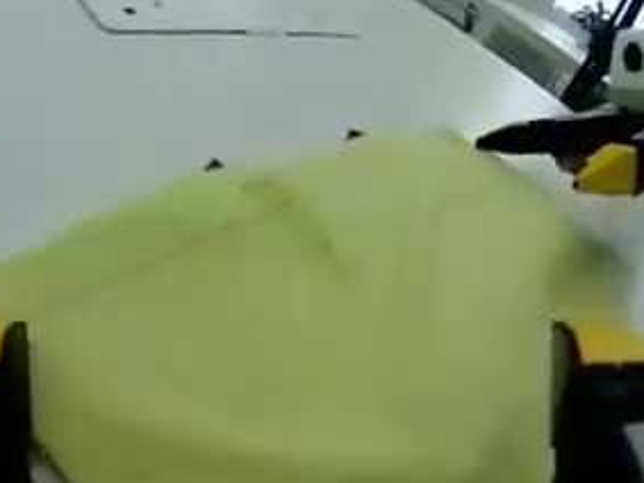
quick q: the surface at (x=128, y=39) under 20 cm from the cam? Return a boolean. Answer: false
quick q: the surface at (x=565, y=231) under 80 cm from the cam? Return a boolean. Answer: true
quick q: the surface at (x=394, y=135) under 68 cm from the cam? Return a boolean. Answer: true
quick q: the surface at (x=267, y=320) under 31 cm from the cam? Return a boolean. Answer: true
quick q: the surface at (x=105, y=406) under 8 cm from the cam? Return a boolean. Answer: false
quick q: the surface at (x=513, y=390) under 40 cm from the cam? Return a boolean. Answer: true
